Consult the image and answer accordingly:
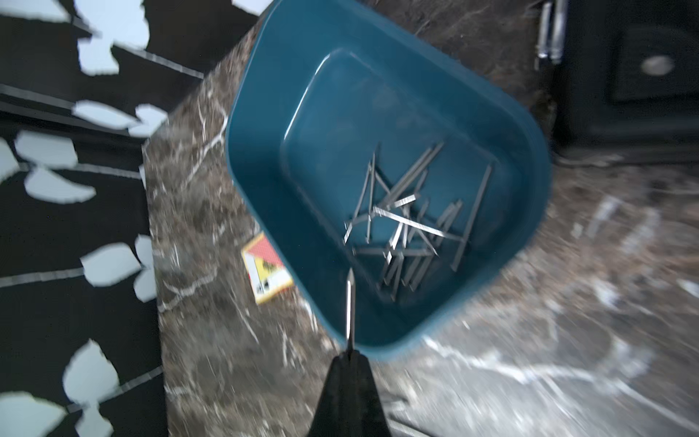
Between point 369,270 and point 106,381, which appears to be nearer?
point 369,270

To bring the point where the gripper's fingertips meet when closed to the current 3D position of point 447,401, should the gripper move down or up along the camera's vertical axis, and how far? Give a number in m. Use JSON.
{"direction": "down", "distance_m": 0.079}

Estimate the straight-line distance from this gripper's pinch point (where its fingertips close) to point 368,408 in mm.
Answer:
29

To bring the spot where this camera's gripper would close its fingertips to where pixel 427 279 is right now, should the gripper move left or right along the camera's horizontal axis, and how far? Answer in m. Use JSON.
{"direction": "right", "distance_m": 0.064}

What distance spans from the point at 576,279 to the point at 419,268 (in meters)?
0.094

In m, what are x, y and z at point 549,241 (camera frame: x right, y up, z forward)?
(0.127, -0.010, 0.153)

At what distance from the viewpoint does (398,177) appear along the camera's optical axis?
0.205 m

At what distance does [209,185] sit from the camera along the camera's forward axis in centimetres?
39.3

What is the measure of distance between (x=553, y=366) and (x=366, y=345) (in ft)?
0.387

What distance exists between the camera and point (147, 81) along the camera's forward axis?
422mm

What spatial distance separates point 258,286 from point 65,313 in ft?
1.579

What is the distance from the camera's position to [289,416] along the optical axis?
0.300 metres

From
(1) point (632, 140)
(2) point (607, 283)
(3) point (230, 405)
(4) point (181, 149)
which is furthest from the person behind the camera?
(4) point (181, 149)

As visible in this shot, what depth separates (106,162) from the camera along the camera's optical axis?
0.550 metres

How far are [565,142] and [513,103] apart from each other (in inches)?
1.09

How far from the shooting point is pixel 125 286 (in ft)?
1.783

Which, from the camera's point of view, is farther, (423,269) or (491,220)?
(423,269)

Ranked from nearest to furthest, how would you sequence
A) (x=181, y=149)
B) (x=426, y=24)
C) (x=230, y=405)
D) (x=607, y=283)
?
(x=607, y=283), (x=426, y=24), (x=230, y=405), (x=181, y=149)

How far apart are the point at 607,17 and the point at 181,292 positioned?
1.943 ft

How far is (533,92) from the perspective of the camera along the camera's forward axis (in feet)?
0.509

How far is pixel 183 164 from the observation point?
1.461 ft

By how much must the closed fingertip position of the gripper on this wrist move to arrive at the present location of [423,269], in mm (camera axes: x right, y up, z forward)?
(60, 18, 98)

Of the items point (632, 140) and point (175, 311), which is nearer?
point (632, 140)

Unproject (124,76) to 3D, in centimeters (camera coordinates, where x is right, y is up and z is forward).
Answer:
(-36.8, 22.9, 40.6)

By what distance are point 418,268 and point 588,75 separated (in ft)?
0.455

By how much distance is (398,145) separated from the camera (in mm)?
204

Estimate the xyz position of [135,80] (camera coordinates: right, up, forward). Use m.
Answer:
(-0.361, 0.230, 0.418)
